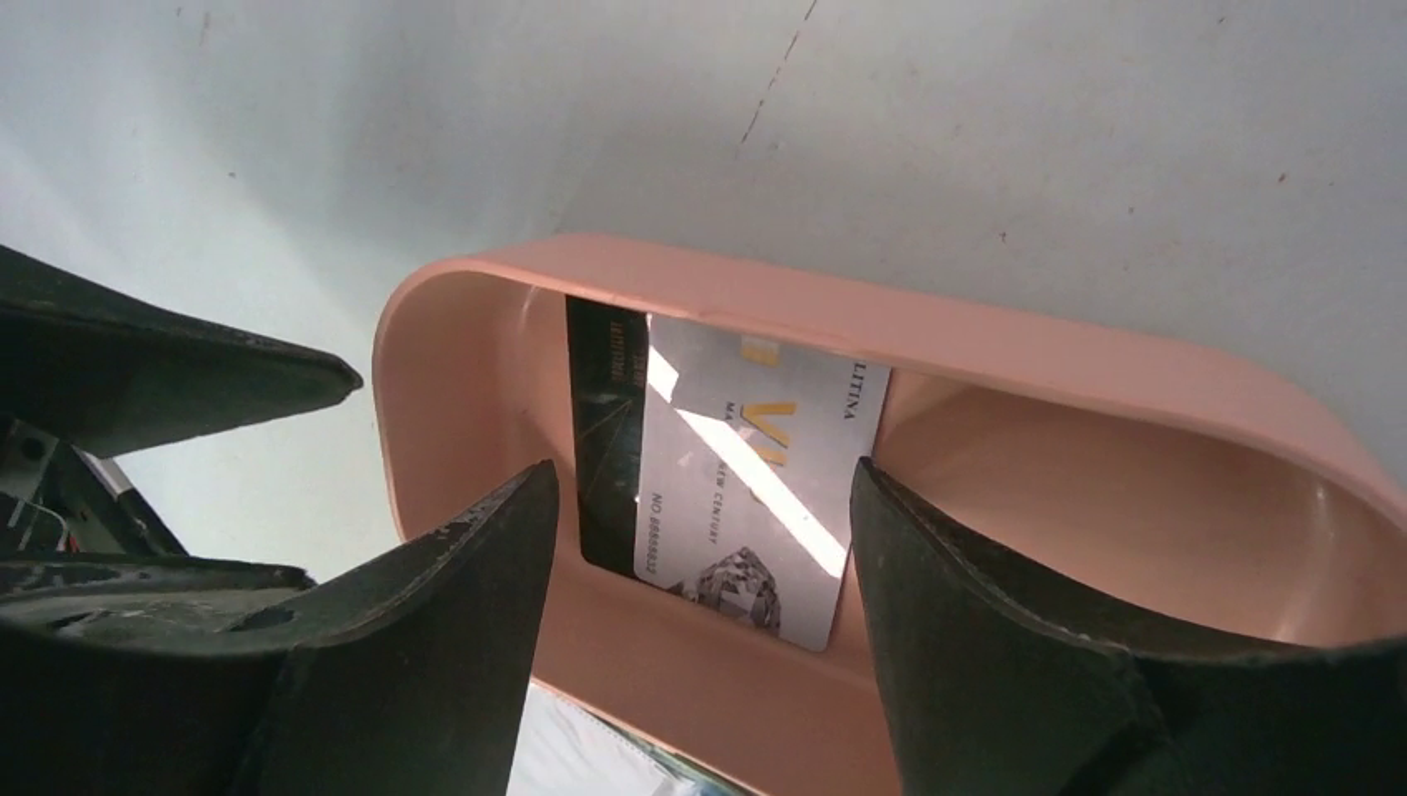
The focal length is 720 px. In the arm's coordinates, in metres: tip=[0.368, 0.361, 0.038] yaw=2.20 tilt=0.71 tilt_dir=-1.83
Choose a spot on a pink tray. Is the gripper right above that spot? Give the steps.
Pink tray: pixel (929, 332)
Spot straight below the gripper: (741, 446)
Error right in the image ≈ 0.045 m
Error up in the image ≈ 0.039 m
Image right, in the arm's axes = (cos(yaw), sin(yaw)) = (cos(2.20), sin(2.20)) = (-0.589, 0.808)
Image up, in the arm's axes = (-sin(yaw), cos(yaw)) = (-0.808, -0.589)
Move = error right × image right + error up × image up = 0.045 × (-0.589, 0.808) + 0.039 × (-0.808, -0.589) = (-0.058, 0.013) m
Goal = tip + move = (0.368, 0.361) + (-0.058, 0.013) = (0.310, 0.374) m
Length of the move = √((-0.058)² + 0.013²) = 0.059 m
Lined up (within 0.02 m)? 0.059 ≥ 0.02, so no
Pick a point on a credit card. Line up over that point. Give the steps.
Credit card: pixel (747, 481)
Spot straight below the gripper: (741, 446)
Error right in the image ≈ 0.002 m
Error up in the image ≈ -0.009 m
Image right, in the arm's axes = (cos(yaw), sin(yaw)) = (cos(2.20), sin(2.20)) = (-0.589, 0.808)
Image up, in the arm's axes = (-sin(yaw), cos(yaw)) = (-0.808, -0.589)
Move = error right × image right + error up × image up = 0.002 × (-0.589, 0.808) + (-0.009) × (-0.808, -0.589) = (0.006, 0.007) m
Goal = tip + move = (0.368, 0.361) + (0.006, 0.007) = (0.374, 0.368) m
Length of the move = √(0.006² + 0.007²) = 0.009 m
Already lined up (within 0.02 m)? 0.009 < 0.02, so yes
